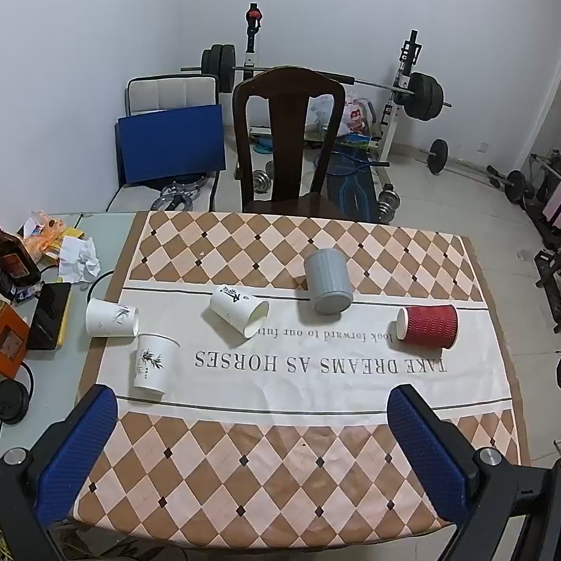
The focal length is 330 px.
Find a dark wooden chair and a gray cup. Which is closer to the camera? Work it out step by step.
Dark wooden chair: at (288, 142), depth ≈ 113.5 cm
Gray cup: at (328, 281), depth ≈ 58.0 cm
Comparison: 58.0 < 113.5
Answer: gray cup
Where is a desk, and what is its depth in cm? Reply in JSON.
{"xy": [301, 468], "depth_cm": 46.2}
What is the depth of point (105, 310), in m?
0.538
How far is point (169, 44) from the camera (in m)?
1.525
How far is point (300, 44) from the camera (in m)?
1.734
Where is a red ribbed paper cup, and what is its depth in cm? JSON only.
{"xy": [428, 327], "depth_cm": 54.3}
